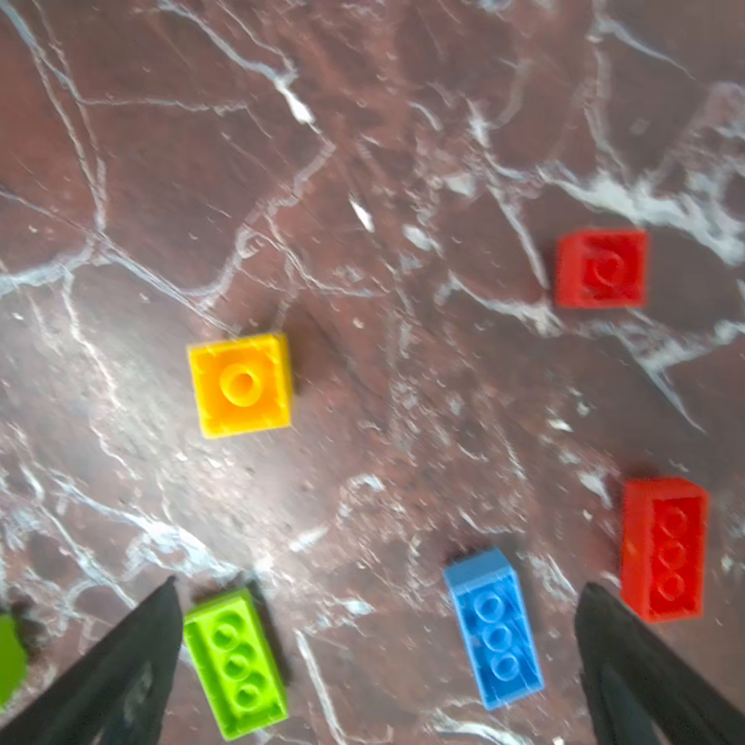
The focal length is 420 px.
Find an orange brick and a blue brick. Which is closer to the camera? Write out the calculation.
Orange brick: pixel (240, 384), depth ≈ 16.1 cm
Blue brick: pixel (493, 629), depth ≈ 20.8 cm
Comparison: 16.1 < 20.8
Closer to the camera: orange brick
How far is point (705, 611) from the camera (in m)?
0.248
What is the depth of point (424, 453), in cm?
21.5
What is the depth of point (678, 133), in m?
0.211
